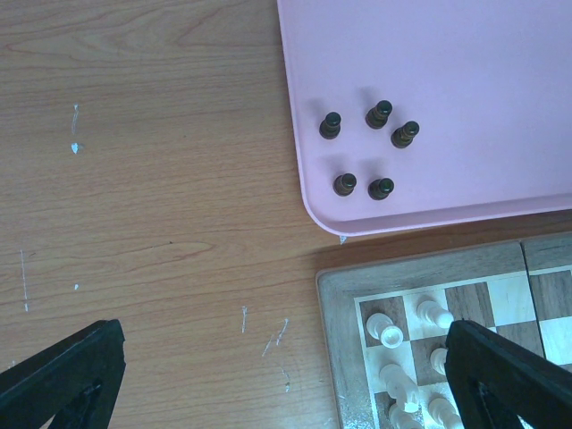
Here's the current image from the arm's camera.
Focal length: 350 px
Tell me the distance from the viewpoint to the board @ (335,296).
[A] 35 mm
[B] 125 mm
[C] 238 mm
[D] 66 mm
[C] 238 mm
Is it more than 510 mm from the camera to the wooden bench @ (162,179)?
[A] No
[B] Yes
[A] No
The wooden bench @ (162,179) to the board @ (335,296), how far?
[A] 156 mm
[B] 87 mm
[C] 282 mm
[A] 156 mm
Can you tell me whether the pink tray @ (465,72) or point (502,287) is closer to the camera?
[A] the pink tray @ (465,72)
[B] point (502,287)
[B] point (502,287)
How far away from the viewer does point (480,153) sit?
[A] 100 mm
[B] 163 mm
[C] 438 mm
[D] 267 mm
[D] 267 mm
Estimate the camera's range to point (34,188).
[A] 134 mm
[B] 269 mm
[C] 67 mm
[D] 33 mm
[B] 269 mm
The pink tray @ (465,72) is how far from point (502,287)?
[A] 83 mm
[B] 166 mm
[B] 166 mm
